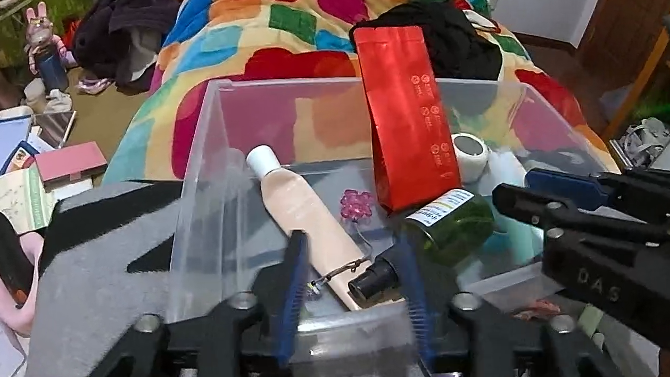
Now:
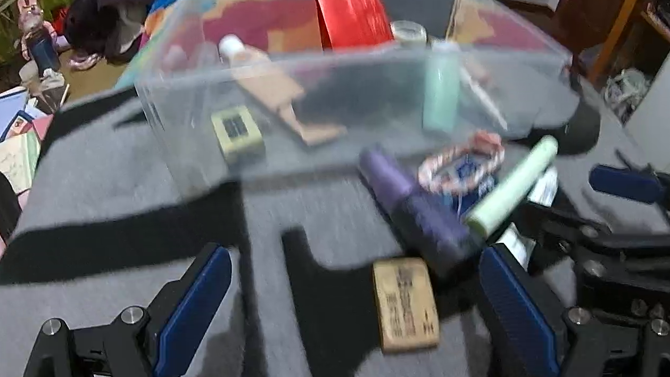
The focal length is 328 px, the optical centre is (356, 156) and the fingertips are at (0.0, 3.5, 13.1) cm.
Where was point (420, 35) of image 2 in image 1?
[481, 153]
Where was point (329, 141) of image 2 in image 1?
[387, 322]
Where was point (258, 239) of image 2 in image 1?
out of view
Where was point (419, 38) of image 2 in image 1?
[480, 157]
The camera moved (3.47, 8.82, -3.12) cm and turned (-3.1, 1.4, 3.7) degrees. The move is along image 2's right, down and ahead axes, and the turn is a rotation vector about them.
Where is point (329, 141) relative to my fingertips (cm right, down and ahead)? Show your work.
In image 1: (387, 322)
Lens distortion: too large to triangulate
Depth by eye ≈ 17.8 cm
Right of the camera = (x − centre x) × depth / focal length = (329 − 356) × 17.8 / 328 = -1.5 cm
Down from the camera = (y − centre y) × depth / focal length = (141 − 156) × 17.8 / 328 = -0.8 cm
From the fingertips = (right, down, depth) − fingertips = (-1.5, -0.8, 17.8) − (0.0, 3.5, 13.1) = (-1.5, -4.3, 4.7) cm
Is that point where the fingertips would close? no
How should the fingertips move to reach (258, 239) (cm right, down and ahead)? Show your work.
In image 1: out of view, so can't triangulate
Depth by eye ≈ 15.3 cm
Right of the camera ≈ -4.9 cm
Down from the camera ≈ 4.1 cm
From the fingertips = (right, down, depth) − fingertips = (-4.9, 4.1, 15.3) − (0.0, 3.5, 13.1) = (-4.9, 0.6, 2.2) cm
Is that point where the fingertips would close? no
